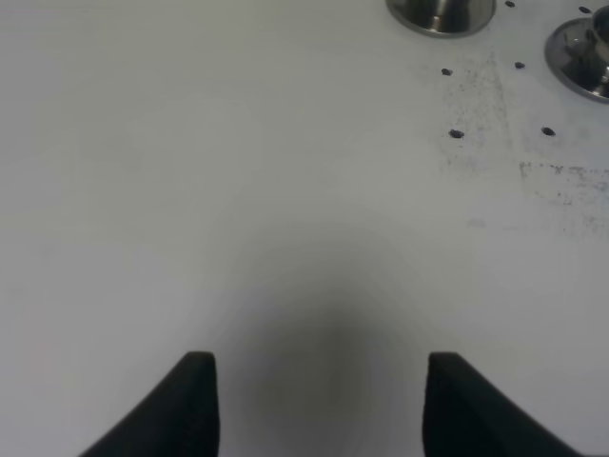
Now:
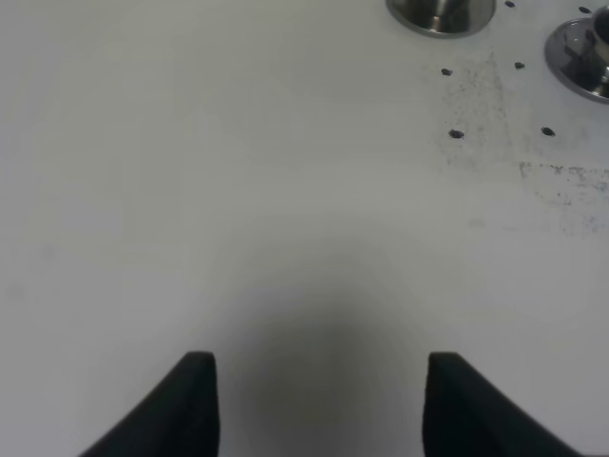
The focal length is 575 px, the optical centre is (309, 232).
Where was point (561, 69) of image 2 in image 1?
[562, 68]
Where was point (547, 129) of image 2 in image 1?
[547, 128]
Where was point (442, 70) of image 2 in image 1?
[443, 70]
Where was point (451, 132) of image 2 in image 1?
[451, 132]
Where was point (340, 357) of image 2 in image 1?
[340, 357]
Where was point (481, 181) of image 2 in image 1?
[481, 181]
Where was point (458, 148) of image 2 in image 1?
[458, 147]
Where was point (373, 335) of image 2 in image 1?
[373, 335]
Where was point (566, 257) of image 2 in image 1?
[566, 257]
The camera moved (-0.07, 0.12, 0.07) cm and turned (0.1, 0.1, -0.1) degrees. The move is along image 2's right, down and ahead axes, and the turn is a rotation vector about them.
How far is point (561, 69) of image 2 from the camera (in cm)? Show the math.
Match in image 1: (562, 68)
Lens distortion: small
Without the rotation = (562, 68) rotated by (-0.1, -0.1, 0.1) degrees = (561, 70)
Disparity in y = 70 - 69 = 1 px, too small to triangulate
Depth by eye ~ 46.4 cm
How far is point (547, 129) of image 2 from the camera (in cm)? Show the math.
Match in image 1: (547, 128)
Lens distortion: small
Without the rotation = (547, 128) rotated by (-0.1, -0.1, 0.1) degrees = (546, 130)
Disparity in x = 546 - 547 = -1 px, too small to triangulate
Depth by eye ~ 43.2 cm
